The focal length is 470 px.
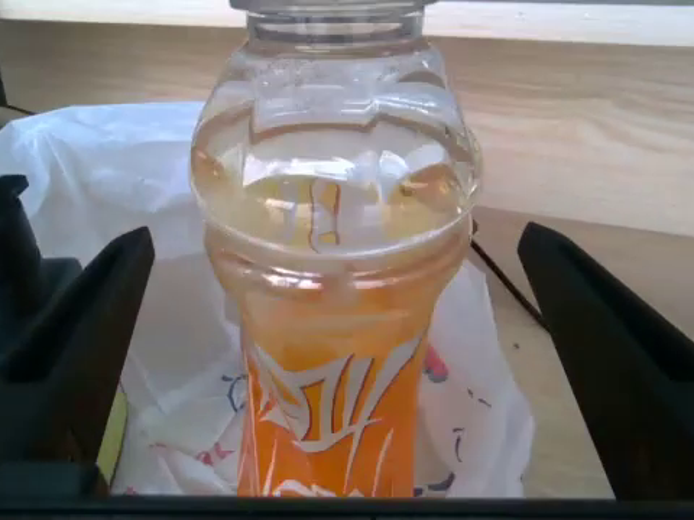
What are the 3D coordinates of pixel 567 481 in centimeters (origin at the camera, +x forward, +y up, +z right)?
(23.4, -10.5, 10.3)

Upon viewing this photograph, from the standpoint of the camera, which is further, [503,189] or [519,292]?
[503,189]

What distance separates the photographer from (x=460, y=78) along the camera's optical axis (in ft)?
1.33

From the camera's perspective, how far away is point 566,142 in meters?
0.42

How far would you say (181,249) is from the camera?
0.876ft

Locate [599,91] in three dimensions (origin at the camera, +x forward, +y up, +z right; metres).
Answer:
(0.394, 0.134, 0.199)

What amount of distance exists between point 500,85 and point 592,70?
0.217ft

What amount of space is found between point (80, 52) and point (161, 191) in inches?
12.70

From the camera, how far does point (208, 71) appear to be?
0.45 meters

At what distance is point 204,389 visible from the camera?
0.853 ft

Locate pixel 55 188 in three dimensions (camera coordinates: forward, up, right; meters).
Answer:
(0.217, 0.035, -0.142)

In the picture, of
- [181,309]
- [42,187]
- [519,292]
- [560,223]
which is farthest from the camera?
[560,223]

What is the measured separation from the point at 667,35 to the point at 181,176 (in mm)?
274

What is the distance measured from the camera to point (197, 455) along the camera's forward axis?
9.07 inches

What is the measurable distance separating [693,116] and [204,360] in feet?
1.34

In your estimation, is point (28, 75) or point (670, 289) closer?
point (670, 289)

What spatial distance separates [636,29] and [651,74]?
0.13m

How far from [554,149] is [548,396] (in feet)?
0.78

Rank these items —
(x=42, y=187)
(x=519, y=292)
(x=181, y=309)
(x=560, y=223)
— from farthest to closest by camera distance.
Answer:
(x=560, y=223)
(x=519, y=292)
(x=181, y=309)
(x=42, y=187)

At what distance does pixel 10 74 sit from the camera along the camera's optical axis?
472 millimetres

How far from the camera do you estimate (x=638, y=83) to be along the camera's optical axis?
386 mm

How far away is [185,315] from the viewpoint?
0.27 m
